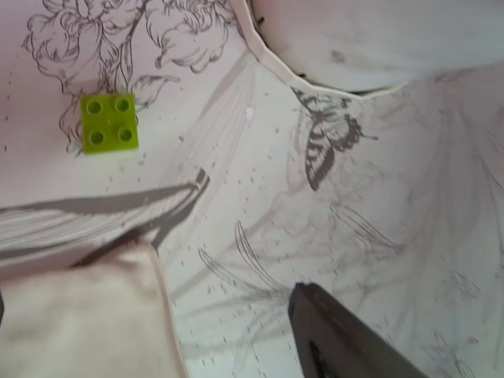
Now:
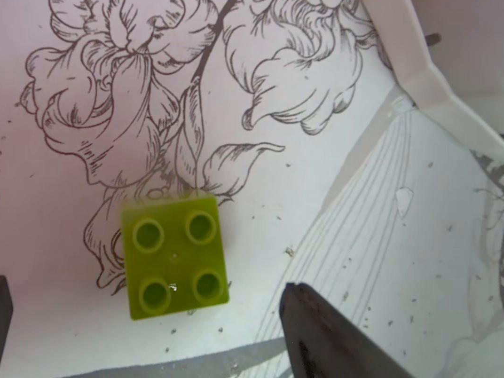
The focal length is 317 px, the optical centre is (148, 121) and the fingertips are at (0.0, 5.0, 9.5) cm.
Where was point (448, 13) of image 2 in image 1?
[266, 6]
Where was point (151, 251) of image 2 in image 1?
[96, 115]
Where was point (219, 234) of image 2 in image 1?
[134, 112]
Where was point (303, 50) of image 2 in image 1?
[192, 25]
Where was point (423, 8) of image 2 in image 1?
[256, 2]
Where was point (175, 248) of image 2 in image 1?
[109, 115]
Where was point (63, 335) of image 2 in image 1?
[45, 177]
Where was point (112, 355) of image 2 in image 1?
[73, 190]
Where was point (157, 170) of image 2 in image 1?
[104, 88]
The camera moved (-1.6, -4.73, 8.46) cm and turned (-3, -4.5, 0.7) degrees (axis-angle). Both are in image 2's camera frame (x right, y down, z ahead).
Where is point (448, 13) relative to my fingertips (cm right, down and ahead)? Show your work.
In image 1: (266, 6)
Lens distortion: small
With the camera's turn undone = (266, 6) rotated by (3, 4.5, -0.7) degrees = (297, -19)
Disparity in x = 297 - 448 = -151 px
Pixels from centre = 297 - 148 = 149 px
Depth = (focal length * move right - pixels from centre * move ahead) / disparity = (317 * (-1.6) - 149 * 8.46) / (-151) = (-507.2 - 1260.54) / (-151) = -1767.74 / (-151) = 11.7 cm
Right of the camera ~ 11.2 cm
Down from the camera ~ -3.7 cm
Offset = (right, down, depth) - fingertips = (11.2, -3.7, 11.7) - (0.0, 5.0, 9.5) = (11.2, -8.7, 2.2) cm
Would the fingertips close on that exact spot? no
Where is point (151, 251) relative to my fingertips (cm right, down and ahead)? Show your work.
In image 1: (96, 115)
Lens distortion: small
With the camera's turn undone = (96, 115) rotated by (3, 4.5, -0.7) degrees = (121, 99)
Disparity in y = 99 - 251 = -152 px
Pixels from centre = 99 - 121 = -22 px
Depth = (focal length * move down - pixels from centre * move ahead) / disparity = (317 * (-4.73) - (-22) * 8.46) / (-152) = (-1499.41 - (-186.12)) / (-152) = -1313.29 / (-152) = 8.6 cm
Right of the camera ~ 0.1 cm
Down from the camera ~ 3.3 cm
Offset = (right, down, depth) - fingertips = (0.1, 3.3, 8.6) - (0.0, 5.0, 9.5) = (0.1, -1.7, -0.9) cm
Would the fingertips close on that exact spot? no
